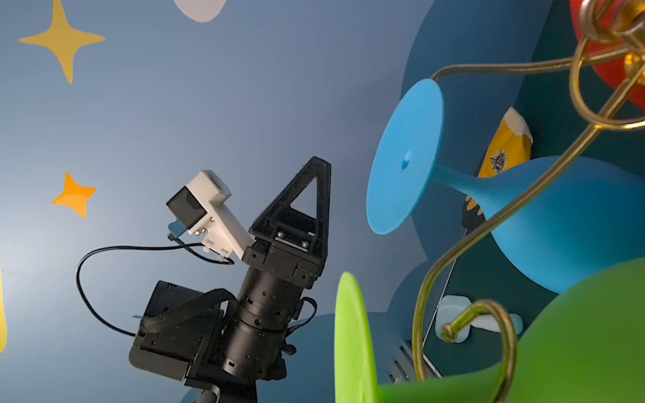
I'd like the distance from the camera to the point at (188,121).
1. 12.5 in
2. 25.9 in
2.
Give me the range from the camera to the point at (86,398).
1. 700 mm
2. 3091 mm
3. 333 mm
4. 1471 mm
1.
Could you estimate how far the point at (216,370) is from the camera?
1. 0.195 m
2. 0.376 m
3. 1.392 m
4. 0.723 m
2.
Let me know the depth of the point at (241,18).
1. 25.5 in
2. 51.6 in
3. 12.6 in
1.
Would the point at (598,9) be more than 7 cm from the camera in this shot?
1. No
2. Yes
2.
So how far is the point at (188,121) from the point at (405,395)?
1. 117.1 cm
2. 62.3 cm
2.
